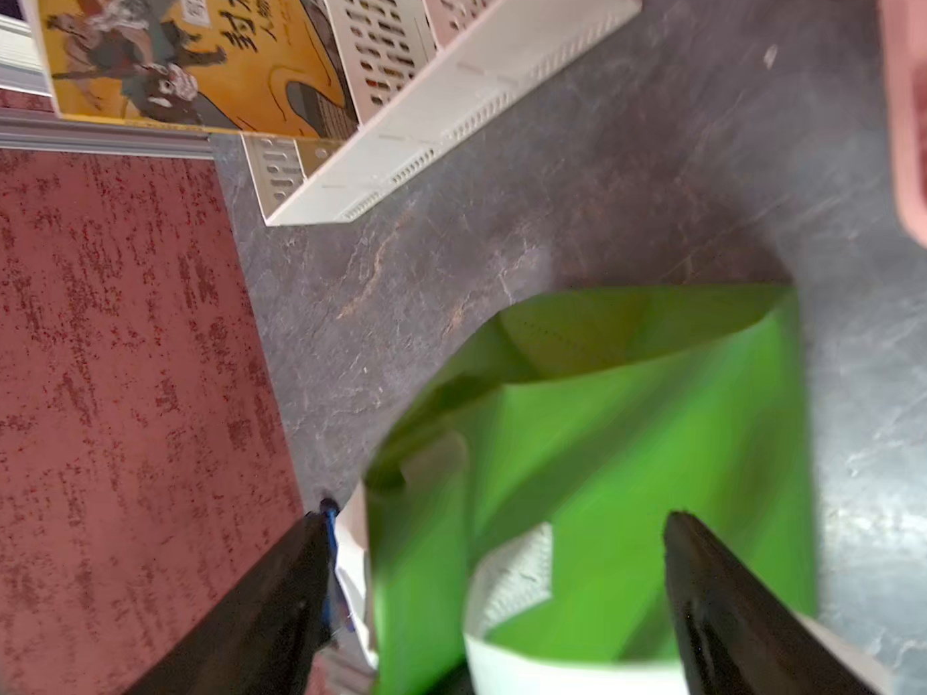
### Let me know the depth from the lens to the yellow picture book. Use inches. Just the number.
9.5

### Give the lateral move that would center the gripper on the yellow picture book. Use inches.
left: 6.7

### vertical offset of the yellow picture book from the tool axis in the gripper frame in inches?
up: 4.1

